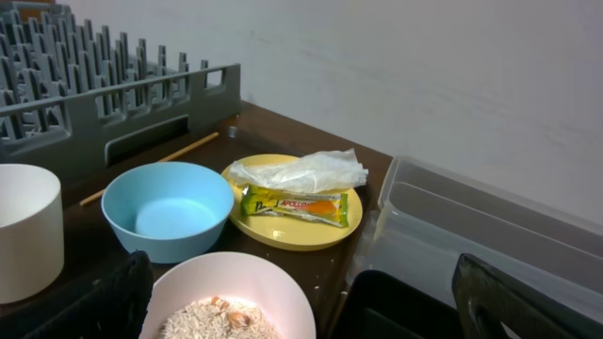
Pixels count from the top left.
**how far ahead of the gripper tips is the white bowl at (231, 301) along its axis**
About 4.4 inches

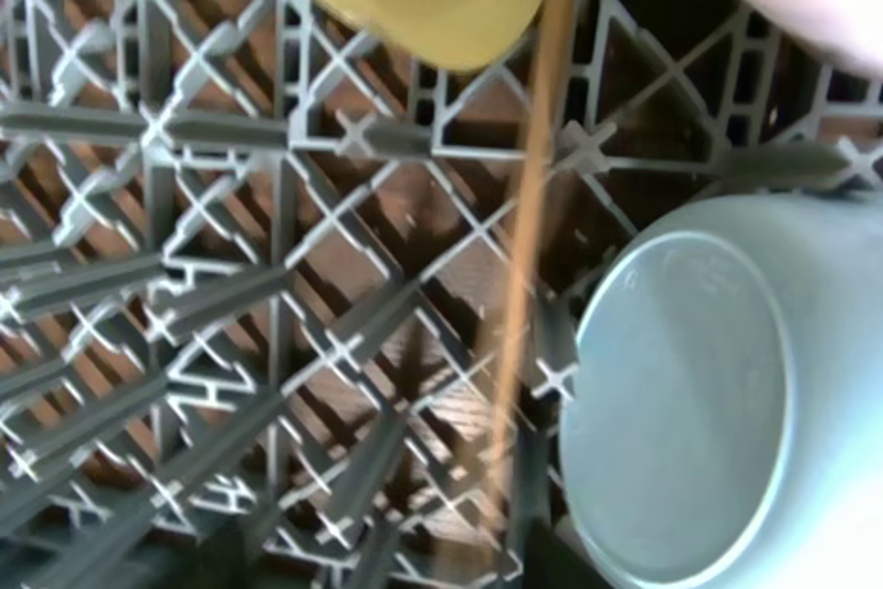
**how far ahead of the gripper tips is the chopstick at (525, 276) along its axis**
About 5.2 inches

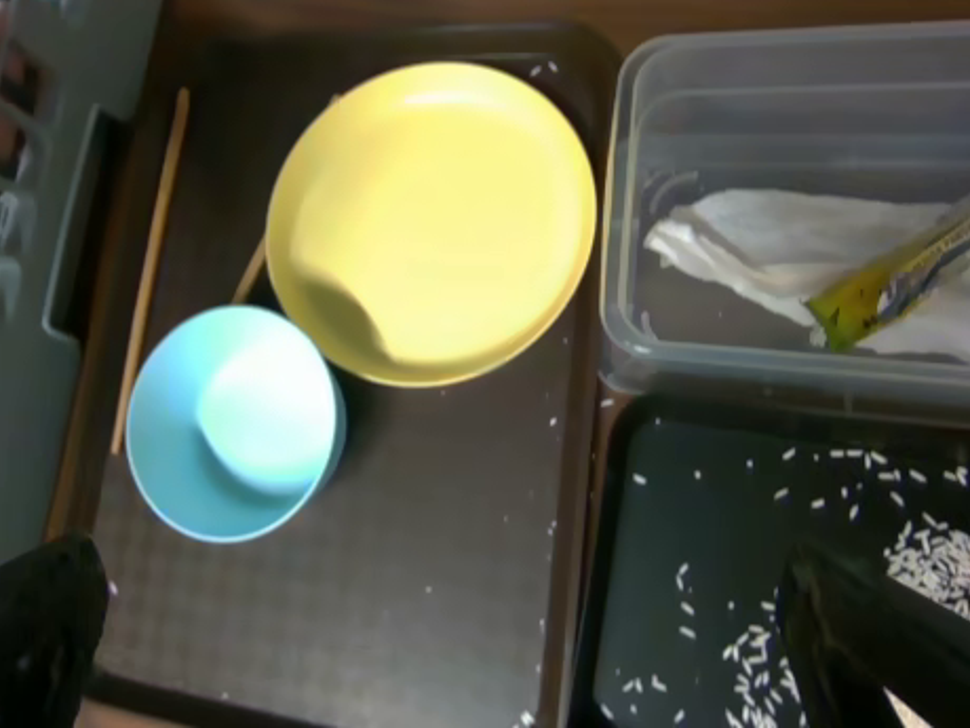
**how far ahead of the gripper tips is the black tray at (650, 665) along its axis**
About 6.3 inches

